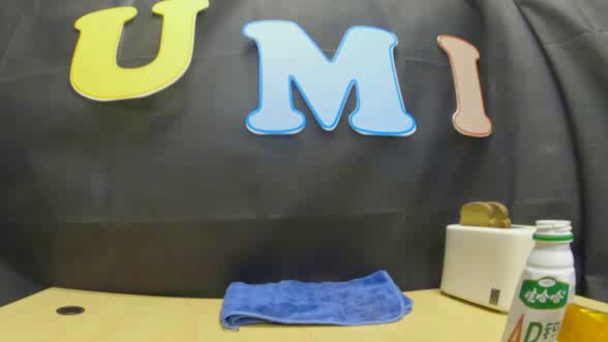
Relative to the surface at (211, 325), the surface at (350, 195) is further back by 8.3 in.
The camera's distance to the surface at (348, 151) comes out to 26.9 in.
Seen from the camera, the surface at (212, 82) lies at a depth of 26.7 in.
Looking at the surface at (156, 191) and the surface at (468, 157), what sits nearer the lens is the surface at (156, 191).
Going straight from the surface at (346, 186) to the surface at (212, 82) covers 15.1 in.
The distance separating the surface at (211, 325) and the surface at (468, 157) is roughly 27.5 in.
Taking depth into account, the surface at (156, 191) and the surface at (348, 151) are 16.1 in apart.
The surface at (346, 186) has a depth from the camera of 26.8 in.
